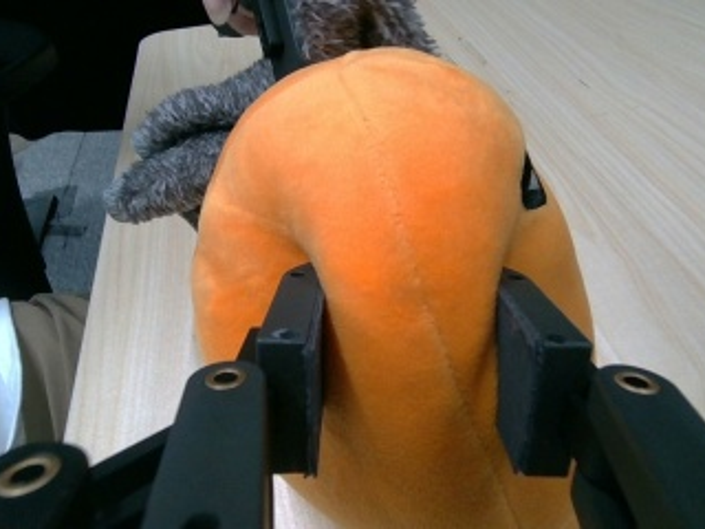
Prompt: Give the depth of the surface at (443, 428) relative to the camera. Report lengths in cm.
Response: Approximately 8.3 centimetres

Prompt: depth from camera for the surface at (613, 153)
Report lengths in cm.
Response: Approximately 30.0 centimetres

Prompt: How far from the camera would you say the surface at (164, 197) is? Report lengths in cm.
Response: Approximately 15.7 centimetres

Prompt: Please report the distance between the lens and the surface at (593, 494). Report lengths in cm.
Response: Approximately 6.5 centimetres

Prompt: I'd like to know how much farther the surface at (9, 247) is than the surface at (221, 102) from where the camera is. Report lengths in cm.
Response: Approximately 30.3 centimetres

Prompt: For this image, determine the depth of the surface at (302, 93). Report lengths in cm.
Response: Approximately 8.9 centimetres

